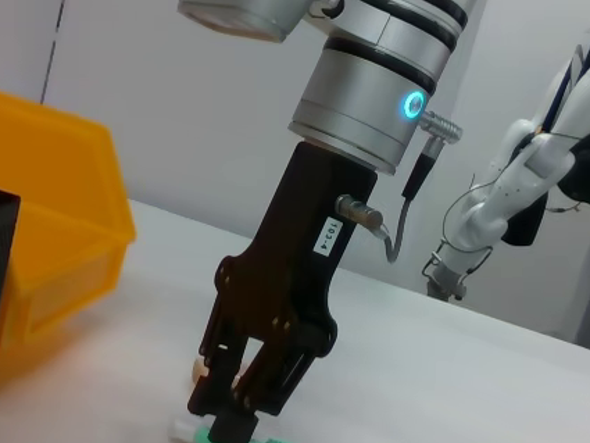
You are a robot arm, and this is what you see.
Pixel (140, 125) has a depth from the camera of 82.8 centimetres.
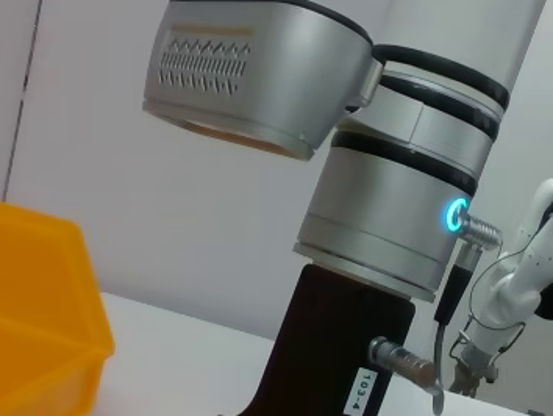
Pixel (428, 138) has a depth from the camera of 35.3 centimetres.
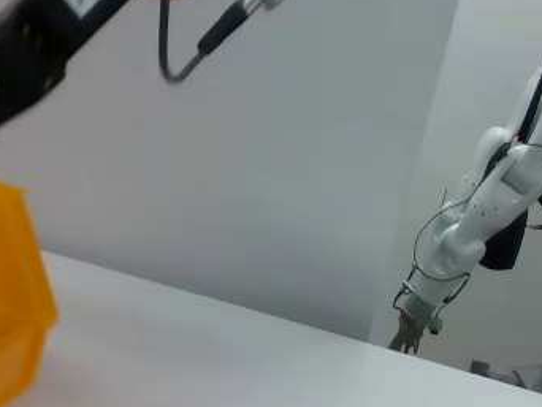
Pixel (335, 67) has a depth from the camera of 77.6 centimetres.
